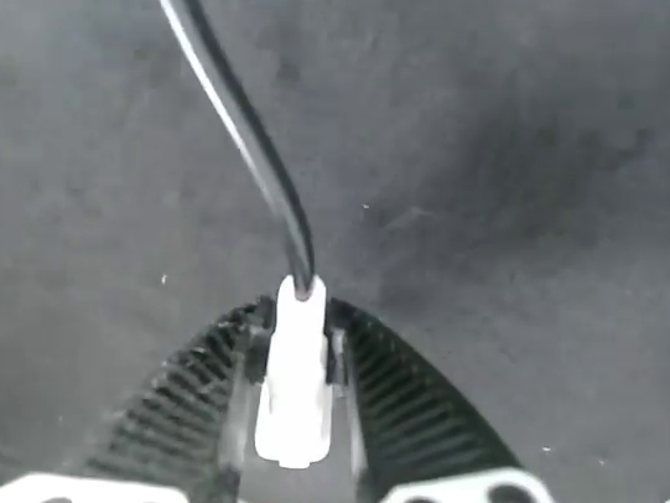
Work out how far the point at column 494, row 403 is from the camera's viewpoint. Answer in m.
About 0.184 metres.
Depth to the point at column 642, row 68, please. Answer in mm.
About 102 millimetres.
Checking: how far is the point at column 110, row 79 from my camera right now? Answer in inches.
About 4.6 inches.
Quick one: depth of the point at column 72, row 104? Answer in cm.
About 12.1 centimetres.
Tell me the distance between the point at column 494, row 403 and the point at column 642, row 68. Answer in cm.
About 11.6 centimetres.
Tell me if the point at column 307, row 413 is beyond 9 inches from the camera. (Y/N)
N.
